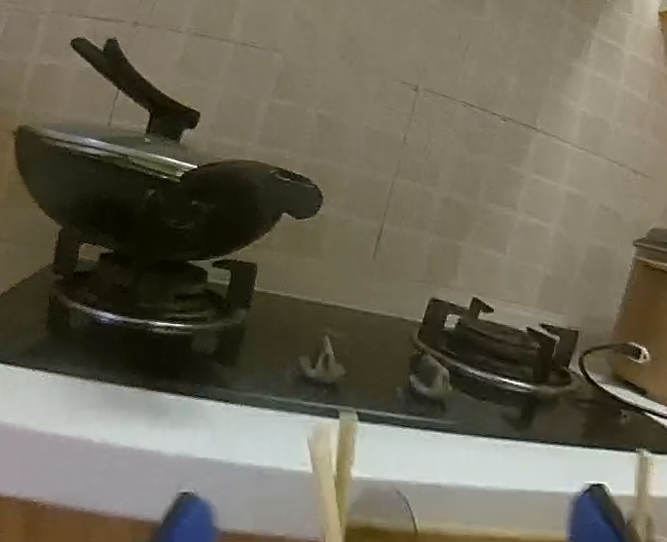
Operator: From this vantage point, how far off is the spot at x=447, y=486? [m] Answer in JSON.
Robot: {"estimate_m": 0.362}
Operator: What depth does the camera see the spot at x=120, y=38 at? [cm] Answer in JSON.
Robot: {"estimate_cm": 81.8}
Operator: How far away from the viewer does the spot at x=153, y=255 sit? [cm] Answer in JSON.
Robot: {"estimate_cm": 54.8}
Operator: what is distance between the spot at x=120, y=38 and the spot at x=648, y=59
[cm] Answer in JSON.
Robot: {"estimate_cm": 91.8}
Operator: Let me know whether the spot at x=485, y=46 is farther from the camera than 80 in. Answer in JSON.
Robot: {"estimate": false}
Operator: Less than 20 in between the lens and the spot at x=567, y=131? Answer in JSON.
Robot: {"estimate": false}
